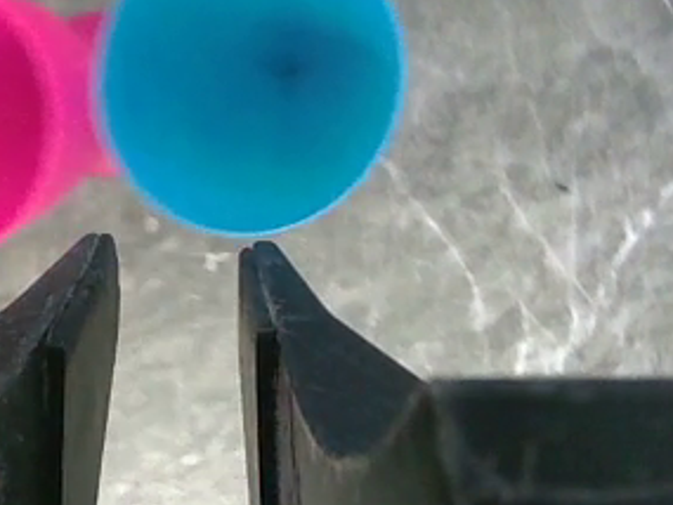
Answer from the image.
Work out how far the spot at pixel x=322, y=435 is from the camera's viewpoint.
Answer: It's about 0.07 m away.
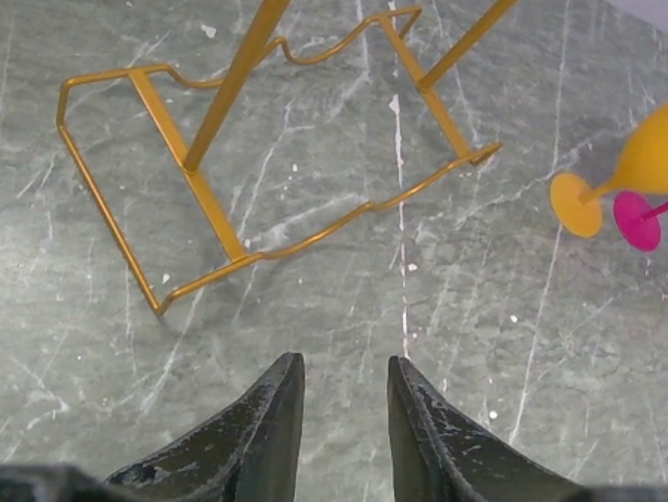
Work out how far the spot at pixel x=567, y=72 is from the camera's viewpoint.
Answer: It's about 0.70 m away.
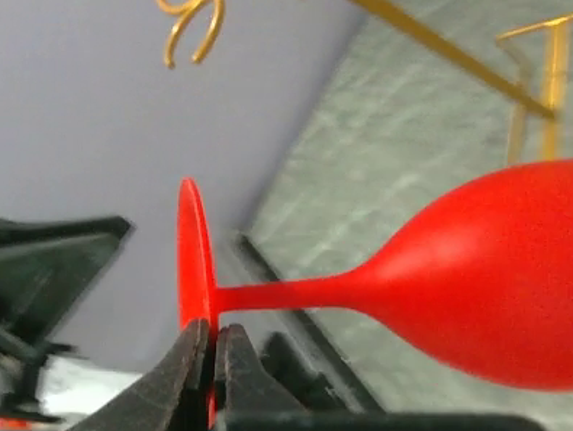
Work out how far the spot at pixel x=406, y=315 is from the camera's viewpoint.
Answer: It's about 0.18 m away.
